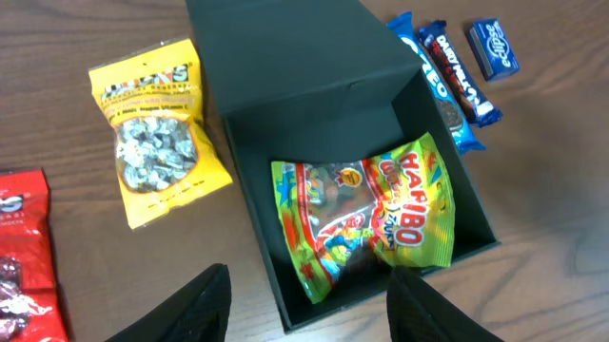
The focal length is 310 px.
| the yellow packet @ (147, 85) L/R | left |
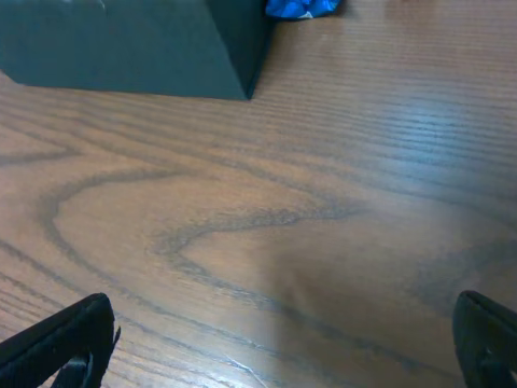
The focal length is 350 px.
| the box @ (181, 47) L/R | left |
